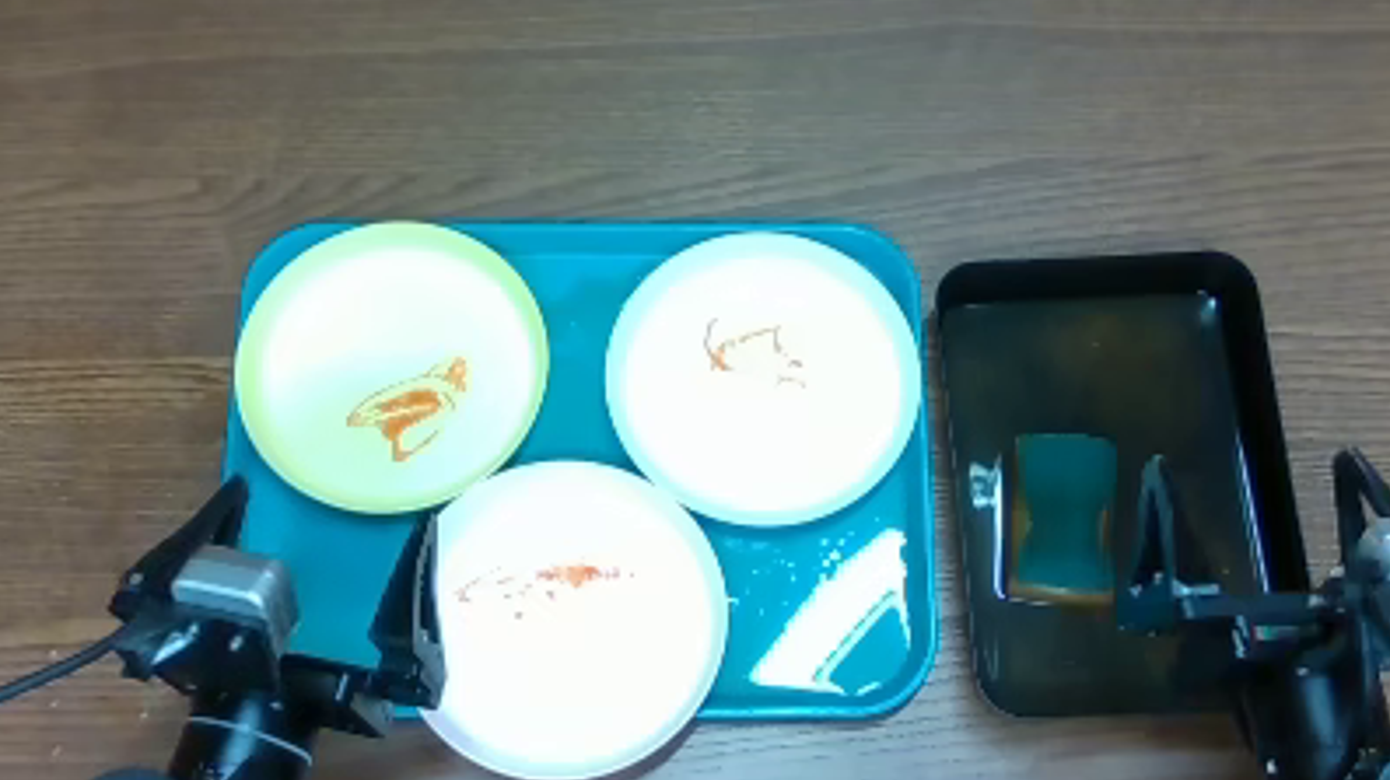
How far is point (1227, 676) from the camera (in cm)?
71.1
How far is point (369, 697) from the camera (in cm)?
72.3
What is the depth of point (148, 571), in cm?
72.2
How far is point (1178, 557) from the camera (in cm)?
69.7
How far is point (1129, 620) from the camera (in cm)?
71.9
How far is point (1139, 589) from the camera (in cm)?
73.8
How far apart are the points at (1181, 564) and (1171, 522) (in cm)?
2.4
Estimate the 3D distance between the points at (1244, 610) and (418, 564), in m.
0.362
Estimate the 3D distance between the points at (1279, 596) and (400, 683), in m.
0.384
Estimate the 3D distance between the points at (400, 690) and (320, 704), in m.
0.043
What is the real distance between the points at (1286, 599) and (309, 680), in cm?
42.1
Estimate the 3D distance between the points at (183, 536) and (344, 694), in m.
0.118
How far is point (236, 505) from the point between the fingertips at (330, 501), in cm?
4.9
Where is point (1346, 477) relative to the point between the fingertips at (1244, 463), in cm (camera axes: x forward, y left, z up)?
0.3, -4.9, -0.7
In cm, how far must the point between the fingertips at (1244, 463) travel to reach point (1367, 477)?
5.3
